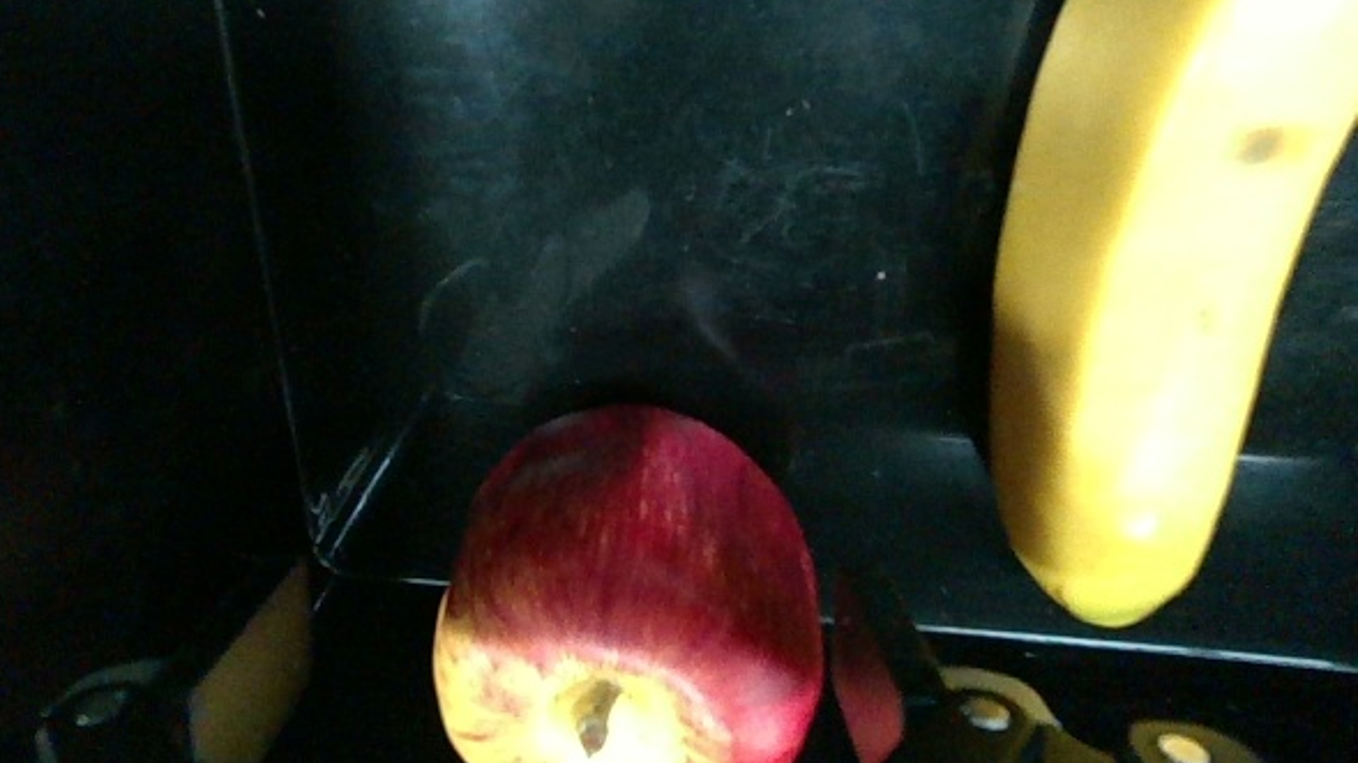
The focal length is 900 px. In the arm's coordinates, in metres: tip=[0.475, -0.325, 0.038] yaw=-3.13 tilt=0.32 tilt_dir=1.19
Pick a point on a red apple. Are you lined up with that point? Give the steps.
Red apple: at (625, 621)
Going straight down, the gripper lands at: (571, 610)
Offset right in the picture ≈ 0.013 m
Offset up in the picture ≈ 0.020 m
Picture right, in the arm's axes = (cos(yaw), sin(yaw)) = (cos(-3.13), sin(-3.13)) = (-1.000, -0.012)
Picture up, in the arm's axes = (-sin(yaw), cos(yaw)) = (0.012, -1.000)
Move = offset right × picture right + offset up × picture up = 0.013 × (-1.000, -0.012) + 0.020 × (0.012, -1.000) = (-0.013, -0.020) m
New position = tip + move = (0.475, -0.325) + (-0.013, -0.020) = (0.462, -0.345) m
Length of the move = √((-0.013)² + (-0.020)²) = 0.024 m
Lined up (within 0.02 m)? 0.024 ≥ 0.02, so no
